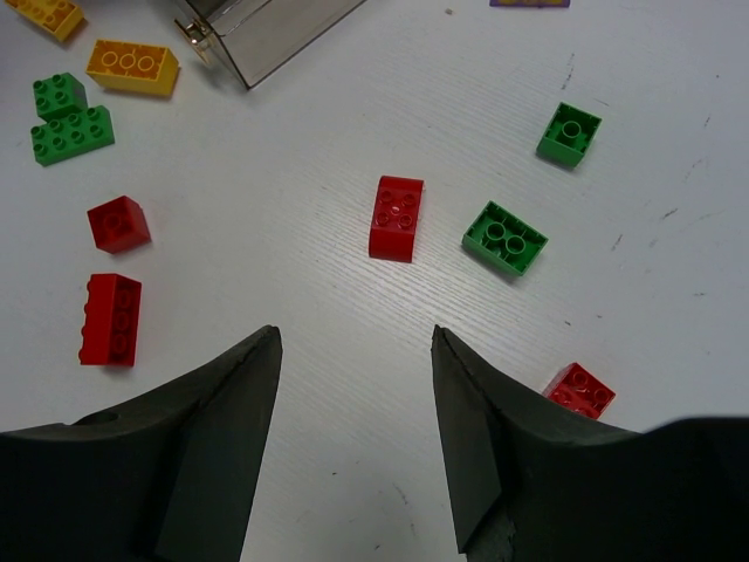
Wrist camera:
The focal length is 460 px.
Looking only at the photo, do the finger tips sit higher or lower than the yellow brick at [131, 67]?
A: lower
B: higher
A
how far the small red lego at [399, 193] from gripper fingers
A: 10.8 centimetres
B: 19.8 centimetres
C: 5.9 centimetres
B
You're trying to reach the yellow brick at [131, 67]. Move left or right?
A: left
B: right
A
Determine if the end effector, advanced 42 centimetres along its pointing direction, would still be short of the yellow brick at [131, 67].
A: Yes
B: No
B
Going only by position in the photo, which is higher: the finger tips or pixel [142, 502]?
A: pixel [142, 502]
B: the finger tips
B
